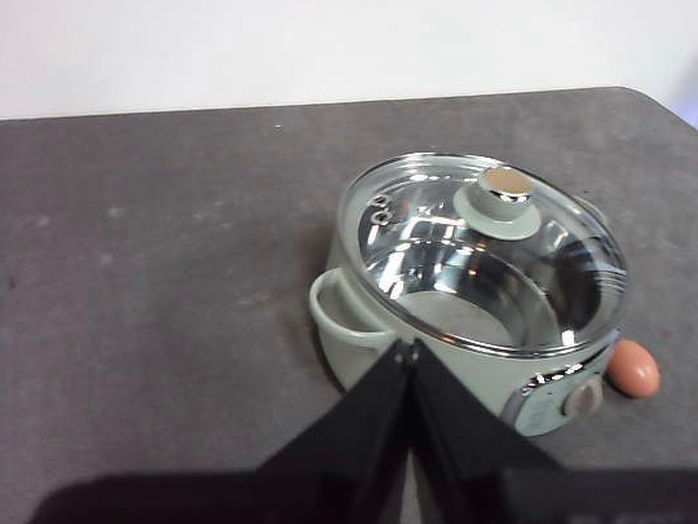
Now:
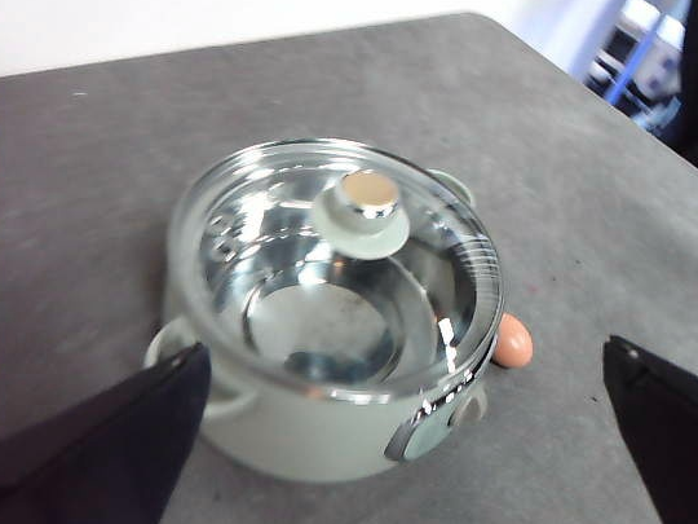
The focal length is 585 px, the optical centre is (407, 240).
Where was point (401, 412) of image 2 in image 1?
[516, 374]
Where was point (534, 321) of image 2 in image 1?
[664, 362]
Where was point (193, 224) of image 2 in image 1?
[359, 201]
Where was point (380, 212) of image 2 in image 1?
[515, 198]
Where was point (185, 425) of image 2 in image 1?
on the gripper
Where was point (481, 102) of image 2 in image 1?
[627, 164]
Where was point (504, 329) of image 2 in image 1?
[630, 355]
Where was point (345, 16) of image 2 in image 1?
[503, 84]
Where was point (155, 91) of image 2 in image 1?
[336, 129]
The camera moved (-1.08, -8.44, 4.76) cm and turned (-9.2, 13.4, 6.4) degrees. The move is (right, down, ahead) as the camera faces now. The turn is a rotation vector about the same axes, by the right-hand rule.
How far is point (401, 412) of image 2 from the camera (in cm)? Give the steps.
Same point in image 1: (516, 374)
Lens distortion: small
Corrected for the turn = (516, 374) rotated by (9.2, -13.4, -6.4) degrees = (386, 271)
Disparity in y = 271 - 412 = -141 px
Pixels from centre = 271 - 240 = 31 px
Depth = (focal length * move down - pixels from centre * move ahead) / disparity = (585 * (-8.44) - 31 * 4.76) / (-141) = (-4937.4 - 147.56) / (-141) = -5084.96 / (-141) = 36.1 cm
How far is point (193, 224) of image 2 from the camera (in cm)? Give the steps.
Same point in image 1: (359, 201)
Lens distortion: small
Corrected for the turn = (359, 201) rotated by (9.2, -13.4, -6.4) degrees = (203, 114)
Disparity in y = 114 - 224 = -110 px
Pixels from centre = 114 - 240 = -126 px
Depth = (focal length * move down - pixels from centre * move ahead) / disparity = (585 * (-8.44) - (-126) * 4.76) / (-110) = (-4937.4 - (-599.76)) / (-110) = -4337.64 / (-110) = 39.4 cm
